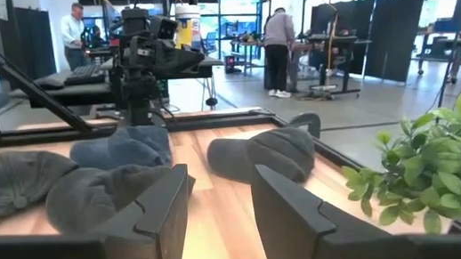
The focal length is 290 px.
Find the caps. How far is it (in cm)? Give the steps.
Position in the image: (122, 147)
Edges: (70, 150), (169, 144)
Apparent size = √((169 − 70)² + (150 − 144)²) = 99 px
Real size ≈ 19.6 cm
Depth = focal length × real size / apparent size = 290 × 19.6 / 99 = 57.4 cm
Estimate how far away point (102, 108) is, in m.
1.063
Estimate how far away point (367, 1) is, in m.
4.440
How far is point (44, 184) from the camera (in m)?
0.452
